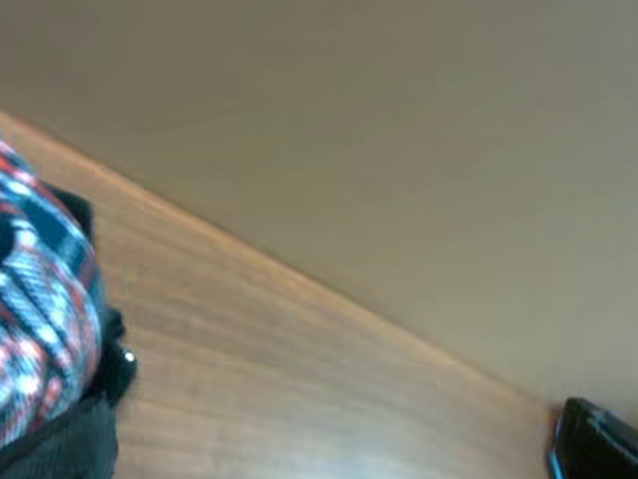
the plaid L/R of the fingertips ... left
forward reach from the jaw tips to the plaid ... 8 centimeters
